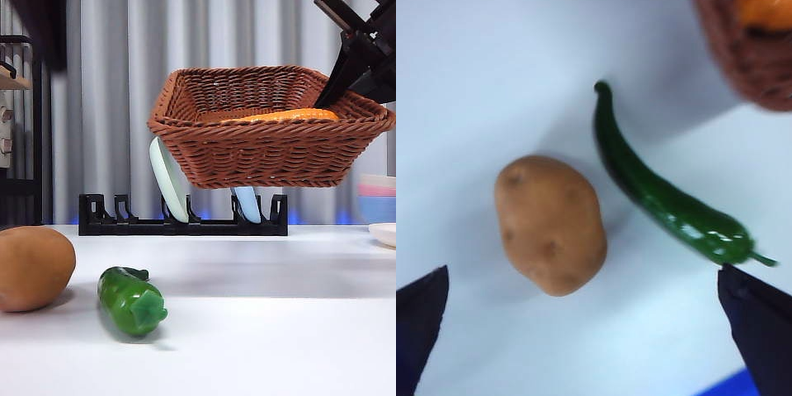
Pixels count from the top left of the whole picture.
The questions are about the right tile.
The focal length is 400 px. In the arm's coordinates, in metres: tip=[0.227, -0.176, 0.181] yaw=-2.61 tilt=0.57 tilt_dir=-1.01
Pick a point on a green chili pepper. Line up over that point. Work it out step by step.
Green chili pepper: pixel (666, 203)
Going straight down, the gripper lands at: (590, 281)
Error right in the image: about 0.049 m
Error up in the image: about 0.049 m
Image right, in the arm's axes = (cos(yaw), sin(yaw)) = (cos(-2.61), sin(-2.61)) = (-0.862, -0.507)
Image up, in the arm's axes = (-sin(yaw), cos(yaw)) = (0.507, -0.862)
Move = error right * image right + error up * image up = 0.049 * (-0.862, -0.507) + 0.049 * (0.507, -0.862) = (-0.017, -0.067) m
New position = tip + move = (0.227, -0.176) + (-0.017, -0.067) = (0.210, -0.243) m
Length of the move = sqrt((-0.017)^2 + (-0.067)^2) = 0.069 m
Lined up before moving (within 0.02 m)? 0.069 >= 0.02, so no
